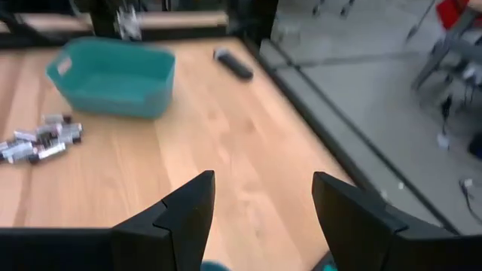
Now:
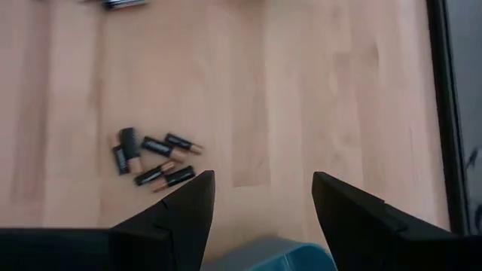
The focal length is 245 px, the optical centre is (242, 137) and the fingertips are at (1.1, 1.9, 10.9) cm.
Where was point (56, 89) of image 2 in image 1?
out of view
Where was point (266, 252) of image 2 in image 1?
out of view
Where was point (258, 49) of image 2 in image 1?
[156, 153]
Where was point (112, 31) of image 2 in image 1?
[36, 177]
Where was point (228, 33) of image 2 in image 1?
[131, 151]
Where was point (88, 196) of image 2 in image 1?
out of view
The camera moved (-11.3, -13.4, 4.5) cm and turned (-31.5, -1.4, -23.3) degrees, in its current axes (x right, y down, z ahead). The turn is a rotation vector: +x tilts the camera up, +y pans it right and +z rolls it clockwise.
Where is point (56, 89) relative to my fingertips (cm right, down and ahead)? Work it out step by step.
In image 1: out of view, so can't triangulate
Depth ≈ 24.4 cm
Right of the camera ≈ -18.8 cm
Down from the camera ≈ -4.8 cm
Offset = (right, down, depth) - fingertips = (-18.8, -4.8, 24.4) - (1.1, 1.9, 10.9) = (-19.9, -6.7, 13.5) cm
Between the fingers? no
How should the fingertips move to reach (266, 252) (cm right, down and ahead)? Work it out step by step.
In image 1: out of view, so can't triangulate
Depth ≈ 22.5 cm
Right of the camera ≈ 2.3 cm
Down from the camera ≈ 10.7 cm
Offset = (right, down, depth) - fingertips = (2.3, 10.7, 22.5) - (1.1, 1.9, 10.9) = (1.2, 8.8, 11.6) cm
Between the fingers? no
